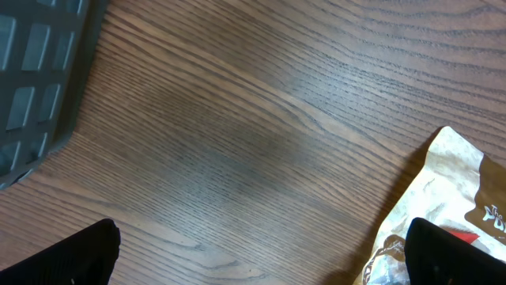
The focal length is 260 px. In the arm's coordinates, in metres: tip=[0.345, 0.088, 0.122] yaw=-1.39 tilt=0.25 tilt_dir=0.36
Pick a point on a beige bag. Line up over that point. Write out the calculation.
Beige bag: at (454, 196)
Where the gripper would land: (260, 152)
Error right in the picture ≈ 0.147 m
Error up in the picture ≈ -0.024 m
Picture right, in the arm's axes = (cos(yaw), sin(yaw)) = (cos(-1.39), sin(-1.39)) = (0.180, -0.984)
Picture up, in the arm's axes = (-sin(yaw), cos(yaw)) = (0.984, 0.180)
Move = error right * picture right + error up * picture up = 0.147 * (0.180, -0.984) + (-0.024) * (0.984, 0.180) = (0.003, -0.149) m
Target = tip + move = (0.345, 0.088) + (0.003, -0.149) = (0.348, -0.061) m
Distance to move = sqrt(0.003^2 + (-0.149)^2) = 0.149 m
Already lined up (within 0.02 m)? 0.149 >= 0.02, so no
